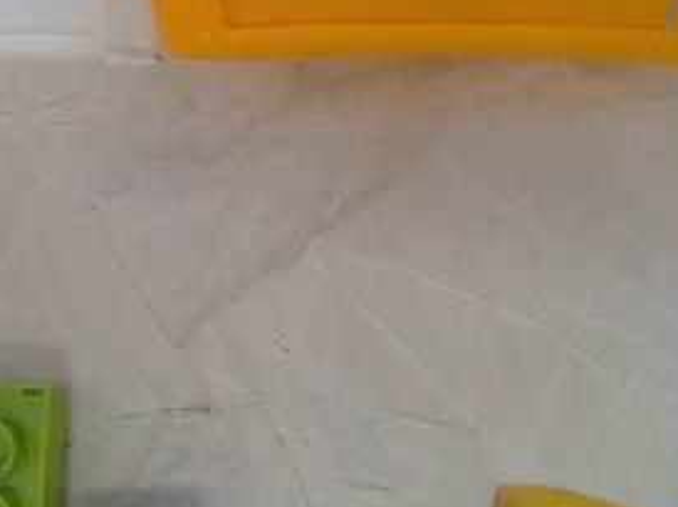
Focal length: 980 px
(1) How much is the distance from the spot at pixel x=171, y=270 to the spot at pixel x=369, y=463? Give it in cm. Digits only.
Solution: 6.5
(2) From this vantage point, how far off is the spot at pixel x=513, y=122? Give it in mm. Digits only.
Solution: 226
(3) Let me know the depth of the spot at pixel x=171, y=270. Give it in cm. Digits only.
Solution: 23.6
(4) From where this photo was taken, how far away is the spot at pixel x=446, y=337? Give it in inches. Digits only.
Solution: 8.8
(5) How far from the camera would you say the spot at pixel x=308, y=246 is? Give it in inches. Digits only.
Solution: 9.1
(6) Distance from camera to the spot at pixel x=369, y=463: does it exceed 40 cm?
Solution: No.
